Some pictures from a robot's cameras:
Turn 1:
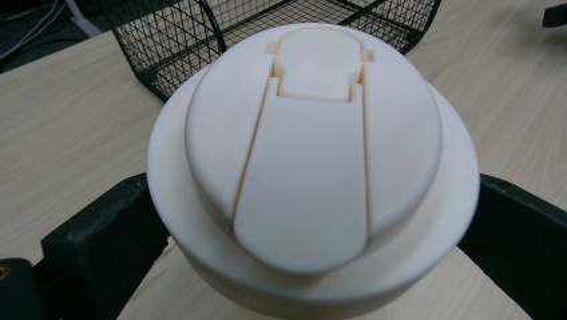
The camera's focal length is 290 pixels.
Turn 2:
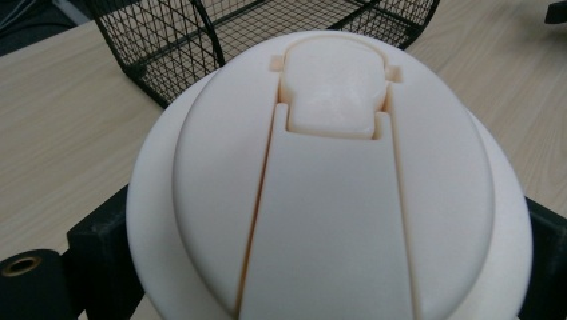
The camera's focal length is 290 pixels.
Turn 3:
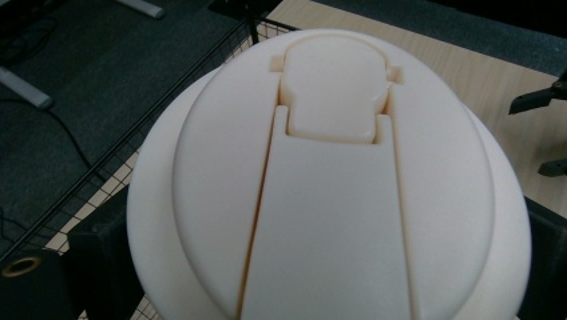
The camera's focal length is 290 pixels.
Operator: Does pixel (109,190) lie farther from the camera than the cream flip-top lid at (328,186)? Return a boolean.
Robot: True
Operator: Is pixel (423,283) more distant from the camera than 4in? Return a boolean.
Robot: False
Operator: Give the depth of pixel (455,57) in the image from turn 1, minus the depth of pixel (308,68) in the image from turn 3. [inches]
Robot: 11.8in
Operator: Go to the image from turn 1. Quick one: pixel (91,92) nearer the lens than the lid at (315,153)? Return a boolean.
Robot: False
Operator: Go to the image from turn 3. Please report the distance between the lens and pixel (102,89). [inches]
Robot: 53.3in
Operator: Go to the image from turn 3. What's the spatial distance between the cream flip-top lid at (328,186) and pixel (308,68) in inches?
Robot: 1.4in
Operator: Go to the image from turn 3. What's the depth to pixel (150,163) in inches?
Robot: 3.0in
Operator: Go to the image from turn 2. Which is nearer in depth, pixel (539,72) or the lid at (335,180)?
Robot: The lid at (335,180)
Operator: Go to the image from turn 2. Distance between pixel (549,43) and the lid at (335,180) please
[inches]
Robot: 19.4in
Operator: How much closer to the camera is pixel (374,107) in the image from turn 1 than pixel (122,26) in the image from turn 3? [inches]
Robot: 59.9in
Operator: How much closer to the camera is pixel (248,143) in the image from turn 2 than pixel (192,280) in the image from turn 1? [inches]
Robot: 6.0in
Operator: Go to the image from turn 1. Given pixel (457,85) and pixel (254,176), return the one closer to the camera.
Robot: Pixel (254,176)
